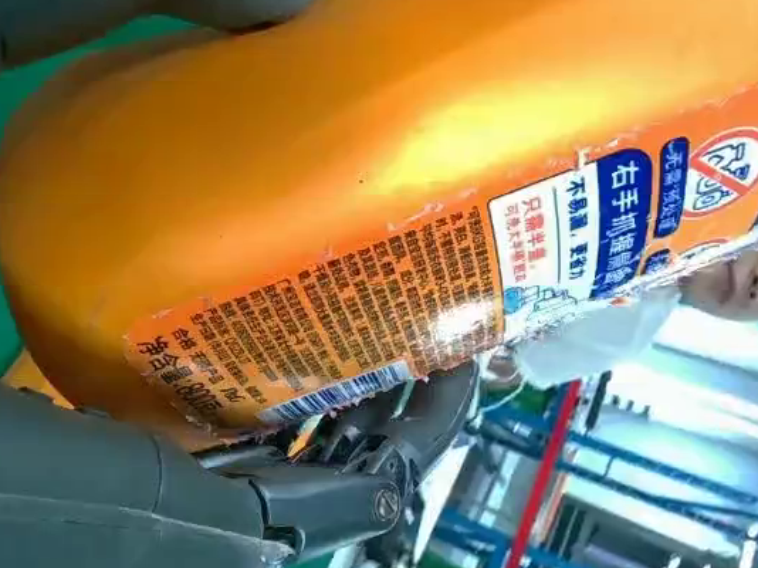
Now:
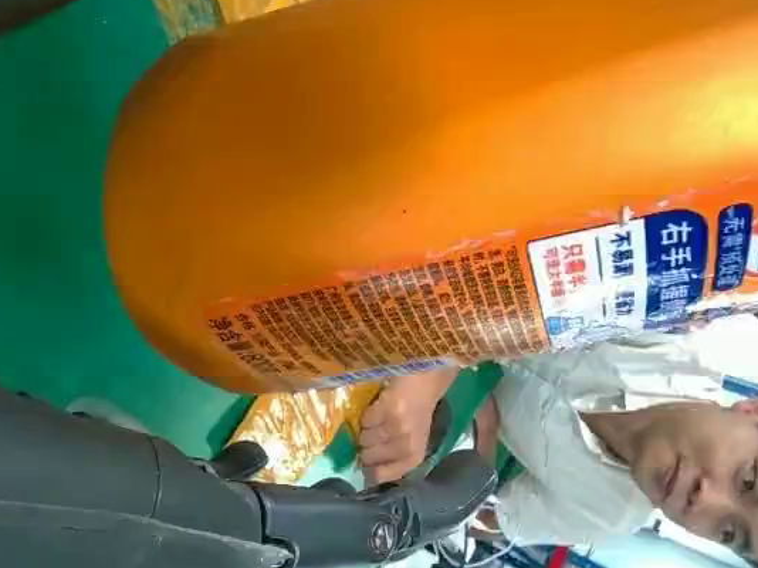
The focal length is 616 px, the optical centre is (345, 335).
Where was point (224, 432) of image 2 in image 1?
hidden
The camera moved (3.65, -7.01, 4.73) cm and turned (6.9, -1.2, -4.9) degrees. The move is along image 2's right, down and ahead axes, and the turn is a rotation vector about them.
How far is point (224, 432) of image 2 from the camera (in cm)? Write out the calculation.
Same point in image 1: hidden, so can't triangulate
Estimated depth ~ 43.8 cm
